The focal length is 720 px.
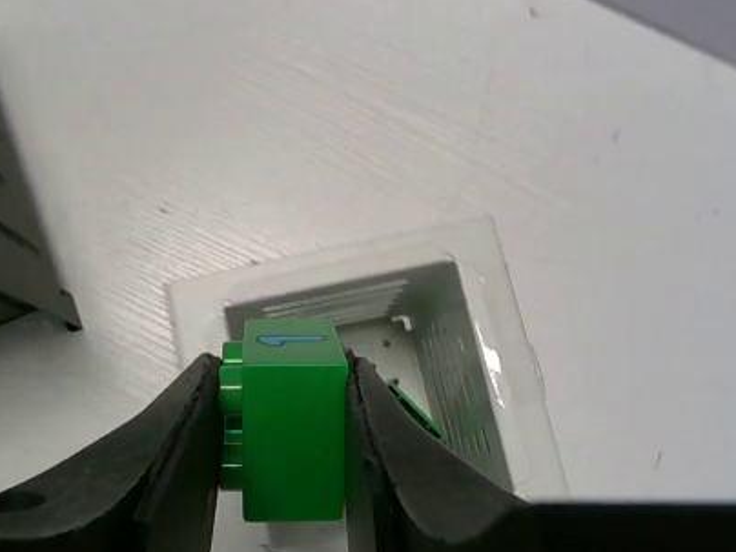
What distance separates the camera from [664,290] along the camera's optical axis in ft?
1.213

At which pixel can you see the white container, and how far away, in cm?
[461, 255], 23.0 cm

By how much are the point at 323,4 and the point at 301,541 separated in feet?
0.962

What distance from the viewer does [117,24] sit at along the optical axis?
38.0 cm

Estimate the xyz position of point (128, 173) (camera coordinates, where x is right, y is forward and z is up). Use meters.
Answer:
(-0.124, 0.362, 0.053)

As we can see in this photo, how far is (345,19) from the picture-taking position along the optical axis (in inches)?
15.40

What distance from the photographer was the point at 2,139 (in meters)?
0.337

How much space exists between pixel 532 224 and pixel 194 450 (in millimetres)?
297

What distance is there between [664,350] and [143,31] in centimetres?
31.8

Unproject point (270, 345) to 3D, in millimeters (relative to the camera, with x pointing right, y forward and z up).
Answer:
(-20, 143, -14)

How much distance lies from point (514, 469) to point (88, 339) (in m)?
0.222

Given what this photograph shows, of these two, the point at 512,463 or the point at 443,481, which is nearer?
the point at 443,481

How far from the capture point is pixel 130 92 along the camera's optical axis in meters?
0.372

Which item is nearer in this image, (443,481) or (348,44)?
(443,481)

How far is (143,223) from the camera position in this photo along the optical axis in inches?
14.04

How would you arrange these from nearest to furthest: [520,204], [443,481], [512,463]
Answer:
[443,481], [512,463], [520,204]

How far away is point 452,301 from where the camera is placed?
24.2 cm

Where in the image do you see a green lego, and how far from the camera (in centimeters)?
(296, 430), 12.9 centimeters

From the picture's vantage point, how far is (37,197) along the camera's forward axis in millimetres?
355
